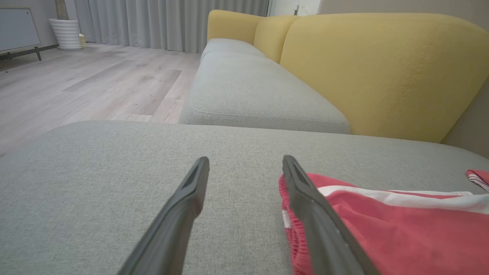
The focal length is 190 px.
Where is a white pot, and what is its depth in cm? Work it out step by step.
Location: (65, 27)
Endpoints: (55, 35), (78, 32)
Size in pixels = √((78 − 55)² + (35 − 32)²) = 23 px
True size ≈ 27.4 cm
Distance = focal length × true size / size in pixels = 190 × 27.4 / 23 = 226.3 cm
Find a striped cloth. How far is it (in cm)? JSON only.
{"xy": [418, 229], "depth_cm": 18.9}
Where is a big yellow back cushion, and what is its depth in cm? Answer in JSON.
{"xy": [394, 65], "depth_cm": 52.4}
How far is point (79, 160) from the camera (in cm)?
25.1
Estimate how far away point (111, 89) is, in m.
1.442
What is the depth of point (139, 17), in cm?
294.7
